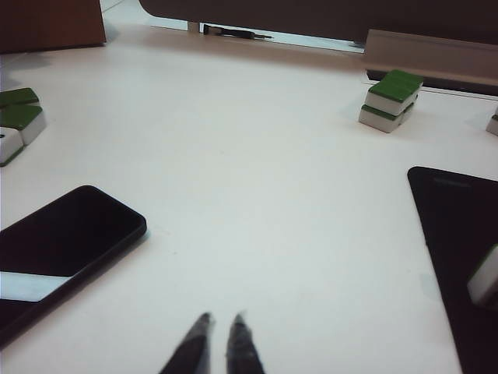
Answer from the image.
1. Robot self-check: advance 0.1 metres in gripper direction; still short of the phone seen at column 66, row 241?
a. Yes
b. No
a.
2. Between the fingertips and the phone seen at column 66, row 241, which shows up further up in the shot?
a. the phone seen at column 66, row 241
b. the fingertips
a.
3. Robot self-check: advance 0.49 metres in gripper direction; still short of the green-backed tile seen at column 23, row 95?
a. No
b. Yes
a.
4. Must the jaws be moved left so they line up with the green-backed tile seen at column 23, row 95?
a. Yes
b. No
a.
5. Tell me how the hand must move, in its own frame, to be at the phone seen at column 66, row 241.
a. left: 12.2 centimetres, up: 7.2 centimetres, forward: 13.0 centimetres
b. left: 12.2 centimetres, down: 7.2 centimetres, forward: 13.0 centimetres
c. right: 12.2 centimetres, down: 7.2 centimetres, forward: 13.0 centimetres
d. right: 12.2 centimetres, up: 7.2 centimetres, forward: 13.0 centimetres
b.
